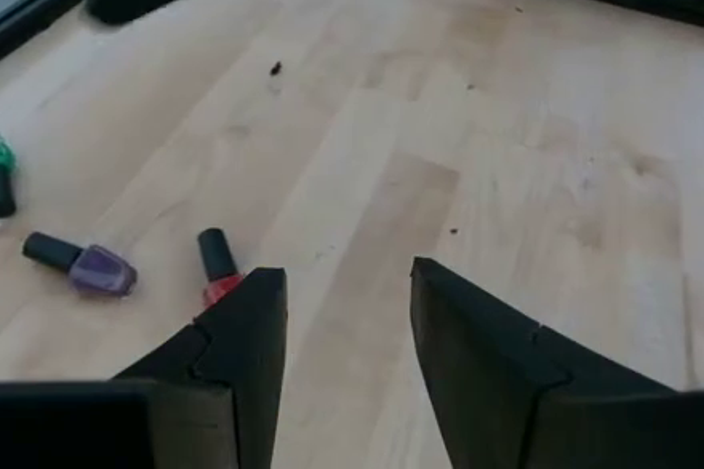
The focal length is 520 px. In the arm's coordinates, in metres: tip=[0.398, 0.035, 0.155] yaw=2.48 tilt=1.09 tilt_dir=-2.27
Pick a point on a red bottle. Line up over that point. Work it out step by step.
Red bottle: pixel (215, 264)
Going straight down, the gripper lands: below the picture
Gap right in the picture: about -0.043 m
Gap up in the picture: about 0.093 m
Picture right, in the arm's axes = (cos(yaw), sin(yaw)) = (cos(2.48), sin(2.48)) = (-0.789, 0.614)
Picture up, in the arm's axes = (-sin(yaw), cos(yaw)) = (-0.614, -0.789)
Move = gap right * picture right + gap up * picture up = -0.043 * (-0.789, 0.614) + 0.093 * (-0.614, -0.789) = (-0.023, -0.100) m
Goal = tip + move = (0.398, 0.035) + (-0.023, -0.100) = (0.375, -0.065) m
Length of the move = sqrt((-0.023)^2 + (-0.100)^2) = 0.103 m
Lined up to begin with (within 0.02 m)? 0.103 >= 0.02, so no
